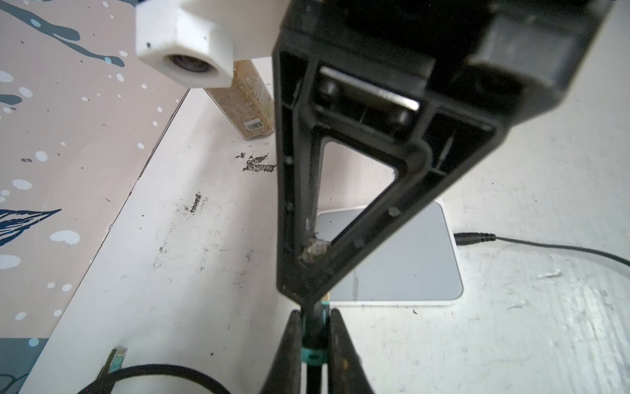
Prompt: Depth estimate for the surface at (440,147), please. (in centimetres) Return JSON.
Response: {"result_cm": 5.6}

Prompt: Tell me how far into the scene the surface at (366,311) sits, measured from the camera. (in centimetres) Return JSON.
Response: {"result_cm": 16.5}

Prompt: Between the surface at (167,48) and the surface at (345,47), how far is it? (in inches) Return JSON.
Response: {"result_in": 2.9}

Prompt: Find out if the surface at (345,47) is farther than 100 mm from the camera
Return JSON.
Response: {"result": false}

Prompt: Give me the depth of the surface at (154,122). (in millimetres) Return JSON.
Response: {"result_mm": 413}

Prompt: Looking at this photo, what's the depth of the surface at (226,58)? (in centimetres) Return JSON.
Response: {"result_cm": 9.9}

